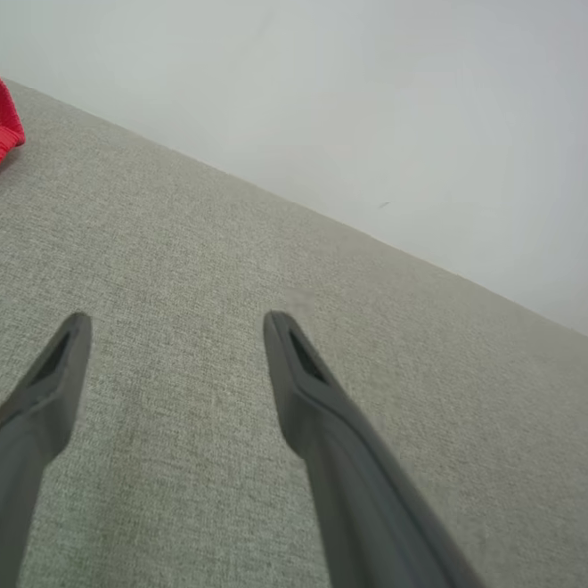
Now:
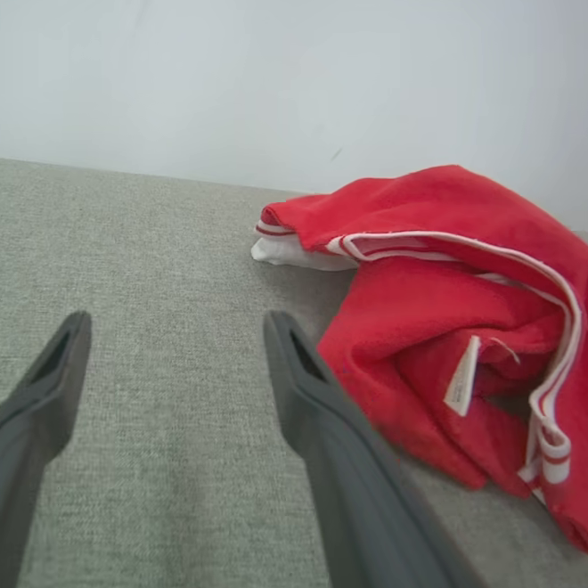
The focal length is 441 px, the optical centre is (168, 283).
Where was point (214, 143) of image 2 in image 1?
[281, 161]
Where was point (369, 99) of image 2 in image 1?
[431, 163]
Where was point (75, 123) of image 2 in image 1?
[164, 105]
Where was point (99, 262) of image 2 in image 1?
[191, 233]
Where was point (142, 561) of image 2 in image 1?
[213, 465]
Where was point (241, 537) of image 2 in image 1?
[287, 472]
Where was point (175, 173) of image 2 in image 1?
[237, 177]
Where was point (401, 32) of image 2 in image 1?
[478, 112]
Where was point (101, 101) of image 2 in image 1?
[194, 92]
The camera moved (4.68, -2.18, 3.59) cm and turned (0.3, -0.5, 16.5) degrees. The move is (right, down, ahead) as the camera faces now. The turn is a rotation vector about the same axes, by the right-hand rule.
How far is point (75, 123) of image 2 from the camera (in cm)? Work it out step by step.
Match in image 1: (164, 105)
Lens distortion: small
Without the rotation = (164, 105) rotated by (-0.3, 0.5, -16.5) degrees = (118, 116)
Shift in x = 118 - 75 = 43 px
Pixels from centre = 118 - 168 = -50 px
Depth = (focal length × move right - pixels from centre × move ahead) / shift = (441 × 4.68 - (-50) × 3.59) / 43 = (2063.88 - (-179.5)) / 43 = 2243.38 / 43 = 52.2 cm
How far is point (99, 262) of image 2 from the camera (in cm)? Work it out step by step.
Match in image 1: (191, 233)
Lens distortion: small
Without the rotation = (191, 233) rotated by (-0.3, 0.5, -16.5) degrees = (180, 230)
Shift in x = 180 - 99 = 81 px
Pixels from centre = 180 - 168 = 12 px
Depth = (focal length × move right - pixels from centre × move ahead) / shift = (441 × 4.68 - 12 × 3.59) / 81 = (2063.88 - 43.08) / 81 = 2020.8 / 81 = 24.9 cm
